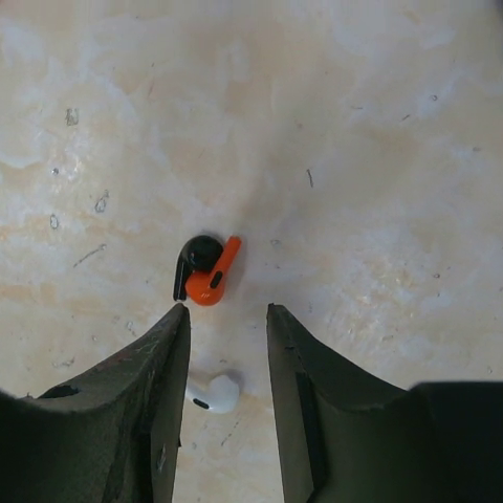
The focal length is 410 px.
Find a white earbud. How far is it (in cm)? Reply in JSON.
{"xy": [218, 398], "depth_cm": 18.0}
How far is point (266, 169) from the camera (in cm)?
17.1
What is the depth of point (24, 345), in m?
0.199
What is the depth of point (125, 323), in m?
0.191
